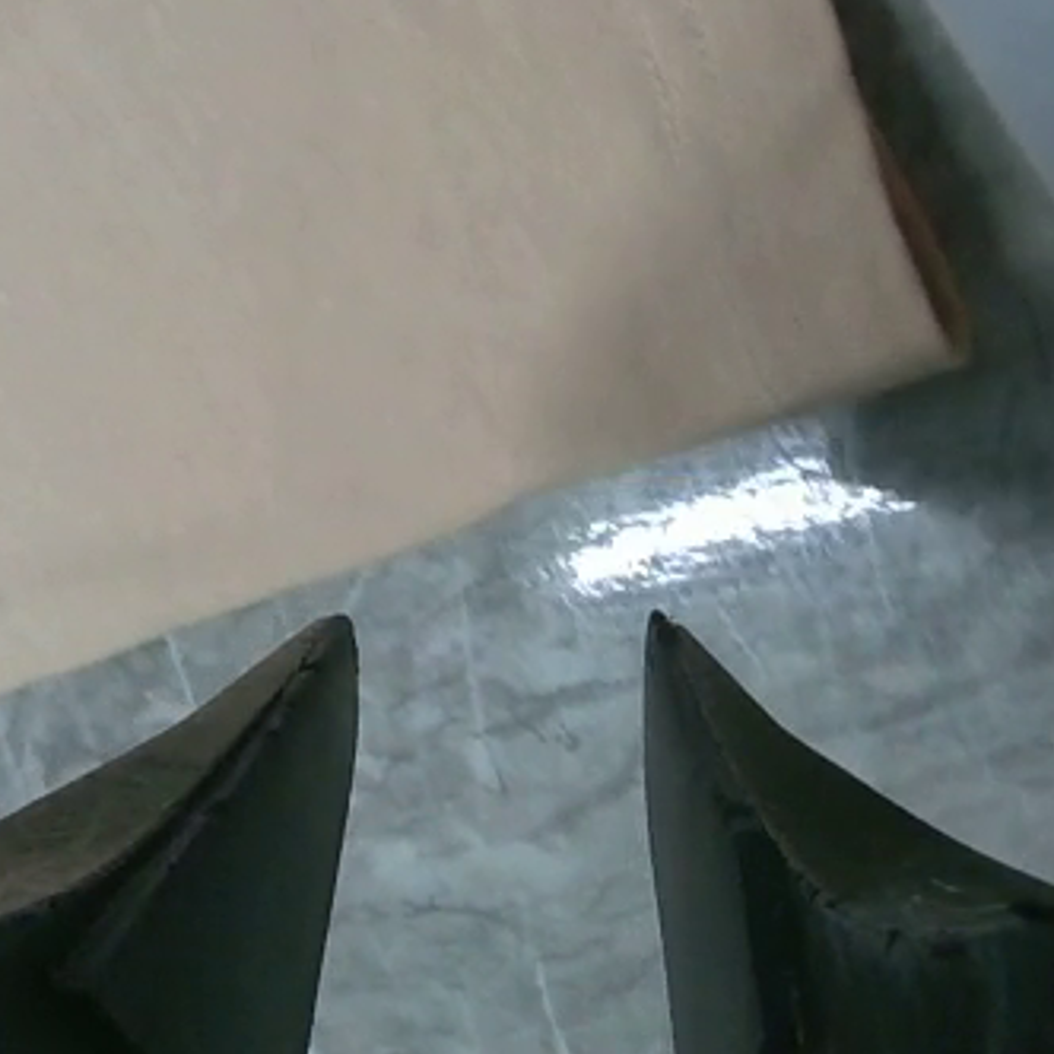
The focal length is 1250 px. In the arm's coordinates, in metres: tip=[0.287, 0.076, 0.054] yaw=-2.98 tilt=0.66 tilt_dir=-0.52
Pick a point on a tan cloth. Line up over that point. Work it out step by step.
Tan cloth: at (93, 185)
Going straight down, the gripper lands at: (659, 504)
Gap right in the picture ~ -0.108 m
Gap up in the picture ~ 0.035 m
Picture right, in the arm's axes = (cos(yaw), sin(yaw)) = (cos(-2.98), sin(-2.98)) = (-0.987, -0.161)
Picture up, in the arm's axes = (-sin(yaw), cos(yaw)) = (0.161, -0.987)
Move = gap right * picture right + gap up * picture up = -0.108 * (-0.987, -0.161) + 0.035 * (0.161, -0.987) = (0.112, -0.017) m
New position = tip + move = (0.287, 0.076) + (0.112, -0.017) = (0.399, 0.059) m
Length of the move = sqrt(0.112**2 + (-0.017)**2) = 0.113 m
Lined up before moving (within 0.02 m)? 0.113 >= 0.02, so no
